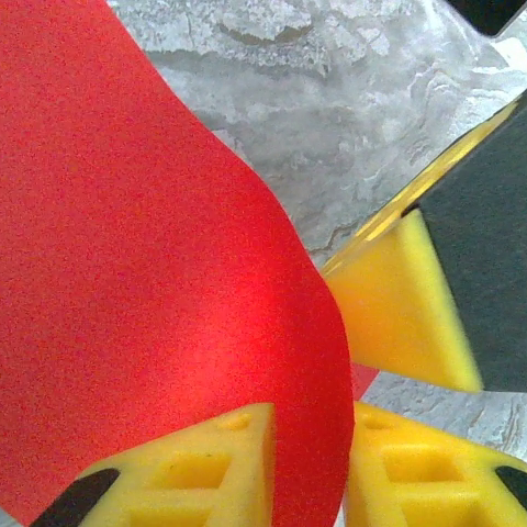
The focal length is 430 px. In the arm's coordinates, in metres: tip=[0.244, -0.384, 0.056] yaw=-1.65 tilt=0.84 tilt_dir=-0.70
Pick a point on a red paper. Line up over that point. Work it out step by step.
Red paper: at (135, 293)
Spot straight below the gripper: (233, 407)
Offset right in the picture ≈ -0.030 m
Offset up in the picture ≈ 0.031 m
Picture right, in the arm's axes = (cos(yaw), sin(yaw)) = (cos(-1.65), sin(-1.65)) = (-0.079, -0.997)
Picture up, in the arm's axes = (-sin(yaw), cos(yaw)) = (0.997, -0.079)
Move = offset right * picture right + offset up * picture up = -0.030 * (-0.079, -0.997) + 0.031 * (0.997, -0.079) = (0.033, 0.027) m
Target = tip + move = (0.244, -0.384) + (0.033, 0.027) = (0.277, -0.357) m
Distance to move = sqrt(0.033^2 + 0.027^2) = 0.043 m
Lined up to begin with (within 0.02 m)? 0.043 >= 0.02, so no
